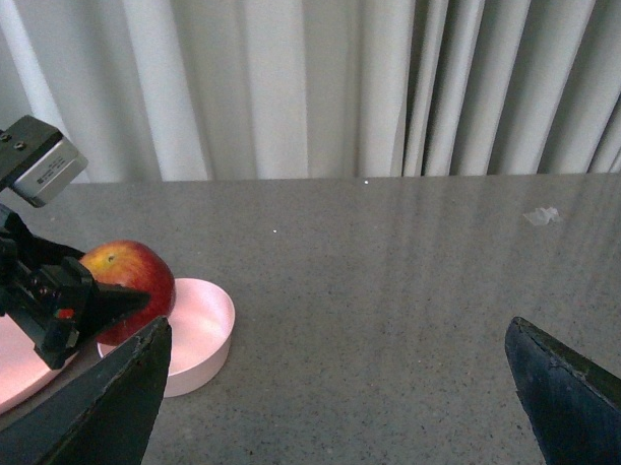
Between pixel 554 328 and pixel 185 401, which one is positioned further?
pixel 554 328

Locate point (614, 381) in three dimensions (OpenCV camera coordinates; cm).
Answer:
(5.8, 2.8, 7.6)

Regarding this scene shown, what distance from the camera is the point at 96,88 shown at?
63.8 centimetres

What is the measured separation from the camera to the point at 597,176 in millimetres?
735

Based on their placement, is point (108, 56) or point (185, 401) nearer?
point (185, 401)

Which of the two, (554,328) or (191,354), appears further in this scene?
(554,328)

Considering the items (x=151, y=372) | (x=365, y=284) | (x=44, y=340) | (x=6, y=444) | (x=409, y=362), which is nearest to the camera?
(x=6, y=444)

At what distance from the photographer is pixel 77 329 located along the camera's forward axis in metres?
0.263

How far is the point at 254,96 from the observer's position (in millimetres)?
649

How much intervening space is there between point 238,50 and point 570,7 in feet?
1.555

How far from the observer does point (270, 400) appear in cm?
34.2

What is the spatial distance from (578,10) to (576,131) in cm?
19.7

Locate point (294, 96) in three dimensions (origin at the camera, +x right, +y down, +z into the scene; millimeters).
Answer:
(-26, -214, 641)

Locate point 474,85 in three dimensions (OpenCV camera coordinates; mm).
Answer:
(255, -229, 634)

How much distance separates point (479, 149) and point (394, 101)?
0.586ft

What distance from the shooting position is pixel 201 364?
1.099ft

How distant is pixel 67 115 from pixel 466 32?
0.618m

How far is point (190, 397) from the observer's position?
0.342m

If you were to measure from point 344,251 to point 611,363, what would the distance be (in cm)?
29.9

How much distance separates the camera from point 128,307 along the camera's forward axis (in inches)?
11.93

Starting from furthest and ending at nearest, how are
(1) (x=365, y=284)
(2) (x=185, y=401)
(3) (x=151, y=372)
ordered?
(1) (x=365, y=284) > (2) (x=185, y=401) > (3) (x=151, y=372)

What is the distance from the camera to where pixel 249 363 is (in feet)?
1.222

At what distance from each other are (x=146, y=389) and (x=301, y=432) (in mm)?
265
